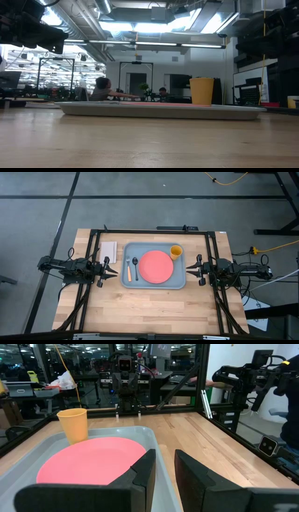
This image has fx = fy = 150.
### If we only count the gripper's forward direction, how far is the plate near (93, 460) from the fingertips in cm? Use a full sentence.
Moving straight along its axis, the tool tip reaches the level of the plate near (93, 460) after 25.5 cm.

### sideways offset the plate near (93, 460) vs gripper
Report lengths in cm. Use a full sentence.
The arm's lateral step to align the jaws with the plate near (93, 460) is 16.4 cm left.

